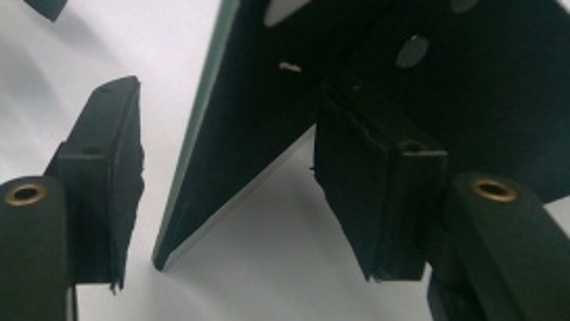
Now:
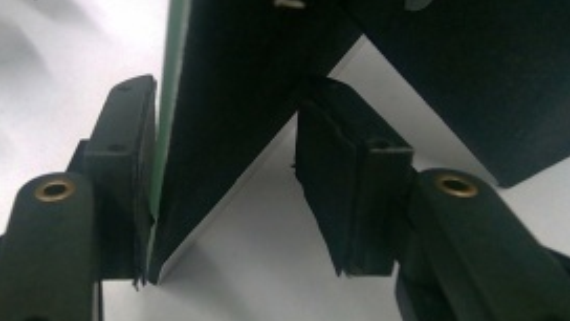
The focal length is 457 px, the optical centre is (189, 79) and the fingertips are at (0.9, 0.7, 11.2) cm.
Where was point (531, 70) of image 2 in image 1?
[512, 123]
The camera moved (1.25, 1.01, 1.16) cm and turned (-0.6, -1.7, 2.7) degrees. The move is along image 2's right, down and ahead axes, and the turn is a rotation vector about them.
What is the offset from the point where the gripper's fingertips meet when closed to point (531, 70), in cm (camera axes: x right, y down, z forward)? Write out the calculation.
In image 1: (512, 123)
Lens distortion: small
Corrected for the turn = (512, 123) rotated by (0.6, 1.7, -2.7) degrees = (534, 103)
Disparity in y = 103 - 70 = 33 px
Pixels from centre = 103 - 79 = 24 px
Depth = (focal length * move down - pixels from centre * move ahead) / disparity = (457 * 1.01 - 24 * 1.16) / 33 = (461.57 - 27.84) / 33 = 433.73 / 33 = 13.1 cm
Right of the camera = (x - centre x) * depth / focal length = (531 - 189) * 13.1 / 457 = 9.8 cm
Down from the camera = (y - centre y) * depth / focal length = (70 - 79) * 13.1 / 457 = -0.3 cm
Offset = (right, down, depth) - fingertips = (9.8, -0.3, 13.1) - (0.9, 0.7, 11.2) = (8.9, -1.0, 1.9) cm
Is that point where the fingertips would close? no
